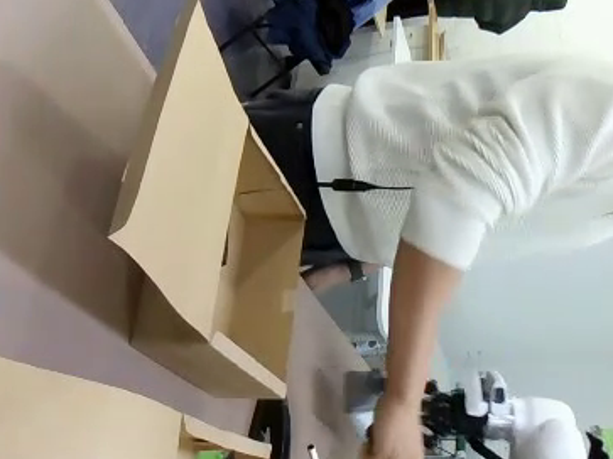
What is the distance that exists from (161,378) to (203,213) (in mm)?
198

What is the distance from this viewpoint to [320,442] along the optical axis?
986mm

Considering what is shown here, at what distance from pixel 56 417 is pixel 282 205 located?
0.426 metres

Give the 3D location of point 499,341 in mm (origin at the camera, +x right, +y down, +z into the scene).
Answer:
(1223, 708, 3722)

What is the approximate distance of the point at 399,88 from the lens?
91.1 centimetres

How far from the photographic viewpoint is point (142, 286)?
57.3 cm

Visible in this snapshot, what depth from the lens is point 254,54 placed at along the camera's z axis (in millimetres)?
2679

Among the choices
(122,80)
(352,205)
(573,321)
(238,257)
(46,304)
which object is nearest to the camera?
(46,304)

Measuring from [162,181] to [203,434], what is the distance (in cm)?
21.9

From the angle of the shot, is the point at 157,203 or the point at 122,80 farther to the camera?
the point at 122,80

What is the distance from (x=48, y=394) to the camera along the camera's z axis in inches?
13.63

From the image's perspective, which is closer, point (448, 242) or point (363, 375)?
point (448, 242)

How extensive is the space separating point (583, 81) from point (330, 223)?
462 millimetres

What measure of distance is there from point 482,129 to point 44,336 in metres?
0.619

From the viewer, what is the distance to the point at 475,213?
2.665ft

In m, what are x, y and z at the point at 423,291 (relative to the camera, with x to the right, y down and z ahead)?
(0.158, 0.083, 0.821)

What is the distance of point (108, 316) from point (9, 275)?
12.5 cm

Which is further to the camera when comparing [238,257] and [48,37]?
[238,257]

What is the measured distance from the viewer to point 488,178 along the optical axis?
0.801 meters

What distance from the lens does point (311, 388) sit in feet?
3.204

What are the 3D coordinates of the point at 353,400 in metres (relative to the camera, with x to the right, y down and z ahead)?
(0.090, 0.338, 1.176)

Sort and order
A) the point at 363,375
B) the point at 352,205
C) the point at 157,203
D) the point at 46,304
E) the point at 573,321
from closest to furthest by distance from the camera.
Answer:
1. the point at 157,203
2. the point at 46,304
3. the point at 352,205
4. the point at 363,375
5. the point at 573,321

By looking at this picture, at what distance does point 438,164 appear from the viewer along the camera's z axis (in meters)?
0.828
